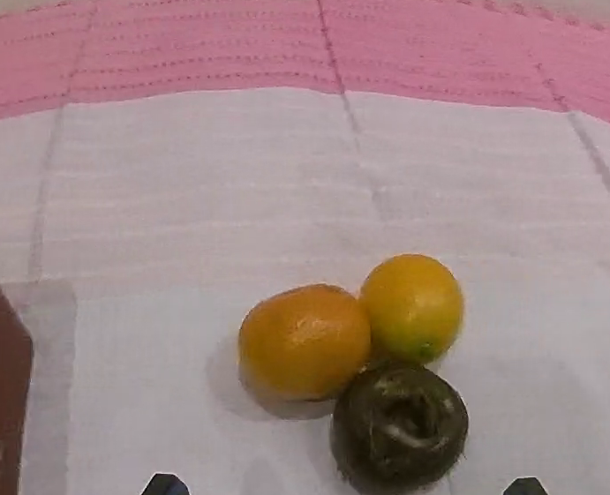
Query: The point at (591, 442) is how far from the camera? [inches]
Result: 6.9 inches, roughly.
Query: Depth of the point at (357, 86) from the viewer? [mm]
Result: Approximately 300 millimeters.
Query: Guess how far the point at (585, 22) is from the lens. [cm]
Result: That's 40.1 centimeters.
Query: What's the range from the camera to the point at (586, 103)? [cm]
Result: 32.1 centimeters or so.
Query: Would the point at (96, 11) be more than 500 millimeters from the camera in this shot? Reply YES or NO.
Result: NO
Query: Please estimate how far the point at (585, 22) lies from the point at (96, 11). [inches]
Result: My estimate is 15.4 inches.
